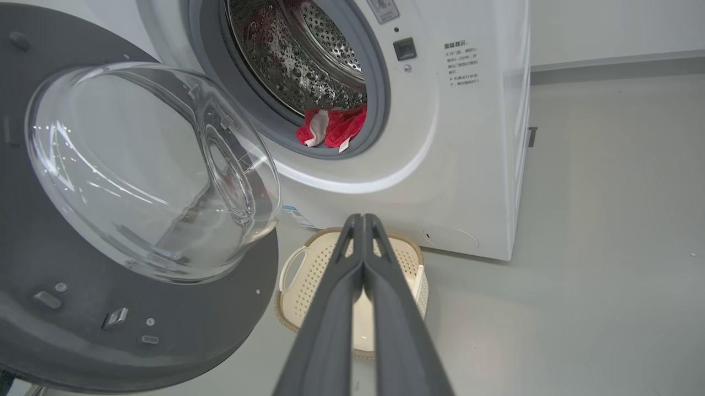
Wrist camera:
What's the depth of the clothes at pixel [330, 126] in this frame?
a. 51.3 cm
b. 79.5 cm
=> a
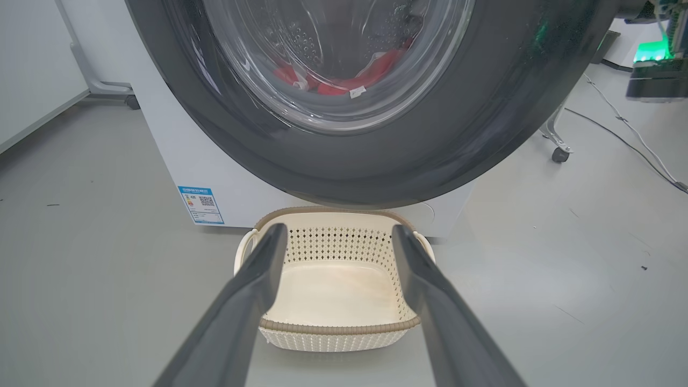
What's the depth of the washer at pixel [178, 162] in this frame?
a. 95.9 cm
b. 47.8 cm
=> b
